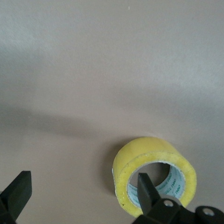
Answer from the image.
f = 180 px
(1) If the hand keeps moving straight where it points, how far until the fingertips are level with the tape at (x=146, y=151) (centimetres)? No need to be exact.
Solution: 7 centimetres
(2) How much left-right adjustment before the fingers are lined up with the tape at (x=146, y=151) (centimetres)? No need to be exact.
Solution: 8 centimetres to the right
